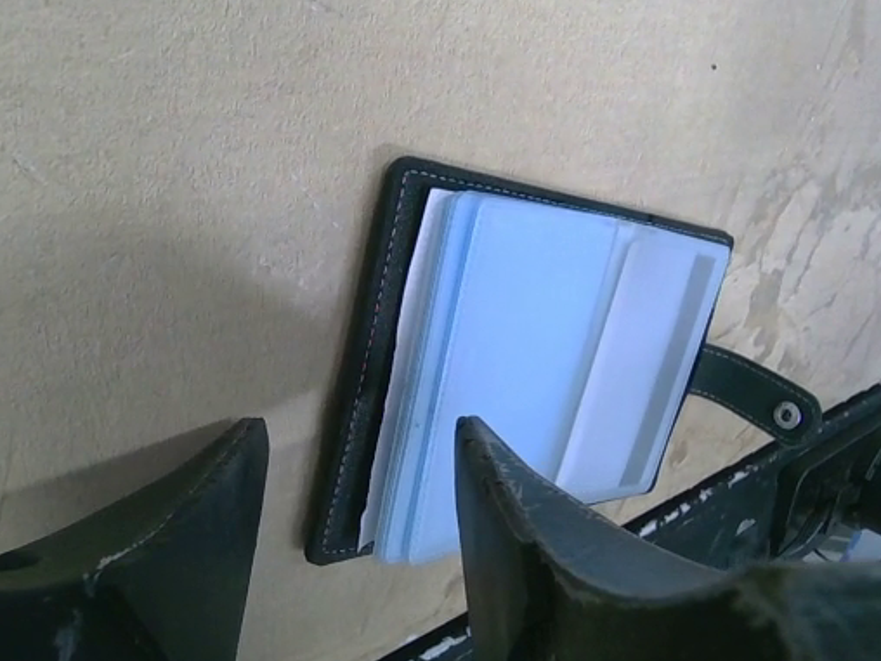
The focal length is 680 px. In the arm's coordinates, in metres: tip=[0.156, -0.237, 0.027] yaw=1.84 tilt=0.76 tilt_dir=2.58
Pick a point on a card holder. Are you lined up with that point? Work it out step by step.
Card holder: at (767, 399)
Going straight down, the gripper lands at: (319, 401)
Offset right in the image ≈ 0.168 m
Offset up in the image ≈ -0.036 m
Image right, in the arm's axes = (cos(yaw), sin(yaw)) = (cos(1.84), sin(1.84)) = (-0.266, 0.964)
Image up, in the arm's axes = (-sin(yaw), cos(yaw)) = (-0.964, -0.266)
Move = offset right × image right + offset up × image up = 0.168 × (-0.266, 0.964) + (-0.036) × (-0.964, -0.266) = (-0.010, 0.172) m
Target = tip + move = (0.156, -0.237) + (-0.010, 0.172) = (0.146, -0.065) m
Distance to move = √((-0.010)² + 0.172²) = 0.172 m
Lined up (within 0.02 m)? 0.172 ≥ 0.02, so no
